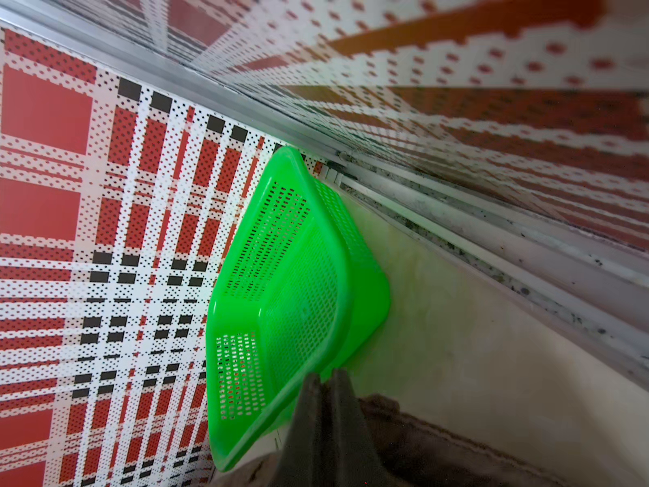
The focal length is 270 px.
1. Compare the depth of the spot at pixel (113, 123) and the spot at pixel (14, 377). Which is farther?
the spot at pixel (14, 377)
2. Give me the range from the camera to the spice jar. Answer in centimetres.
spice jar not visible
3. Which is further into the scene, the spot at pixel (624, 57) or the spot at pixel (244, 404)?
the spot at pixel (244, 404)
4. At which pixel can you see a green plastic basket, and how far away, in centimetres?
(290, 295), 46.4 cm
